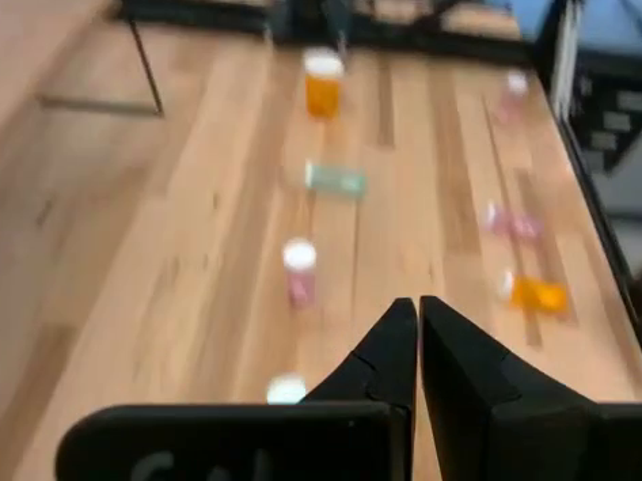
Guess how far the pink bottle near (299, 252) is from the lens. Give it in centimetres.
35.9 cm
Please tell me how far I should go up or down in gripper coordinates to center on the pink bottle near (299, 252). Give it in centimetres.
7.6 cm down
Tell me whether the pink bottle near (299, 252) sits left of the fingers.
yes
